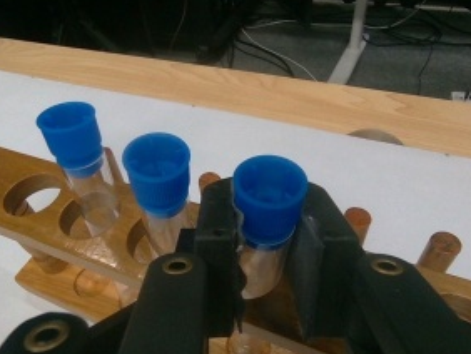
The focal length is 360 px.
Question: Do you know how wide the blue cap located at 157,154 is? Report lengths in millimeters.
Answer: Roughly 14 millimeters.

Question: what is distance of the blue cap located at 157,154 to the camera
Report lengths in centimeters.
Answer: Roughly 9.1 centimeters.

